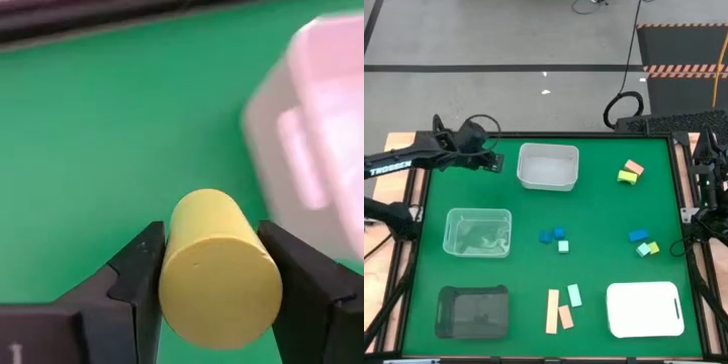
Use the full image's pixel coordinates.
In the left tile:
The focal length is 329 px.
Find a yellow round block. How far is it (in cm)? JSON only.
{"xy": [218, 268], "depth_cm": 7.6}
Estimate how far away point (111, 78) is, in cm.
22.6
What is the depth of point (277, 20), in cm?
27.1
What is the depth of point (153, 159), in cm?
22.4
